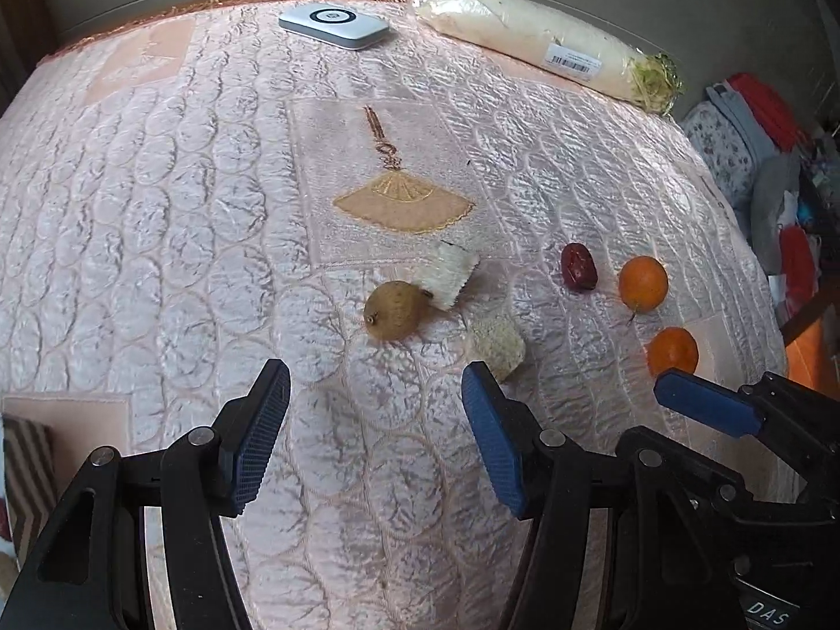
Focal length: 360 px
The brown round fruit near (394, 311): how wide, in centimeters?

3

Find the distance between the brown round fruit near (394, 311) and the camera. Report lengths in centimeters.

14

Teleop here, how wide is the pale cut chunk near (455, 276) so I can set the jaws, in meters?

0.02

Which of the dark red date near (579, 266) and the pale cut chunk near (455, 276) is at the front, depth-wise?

pale cut chunk

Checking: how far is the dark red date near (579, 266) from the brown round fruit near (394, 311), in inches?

4

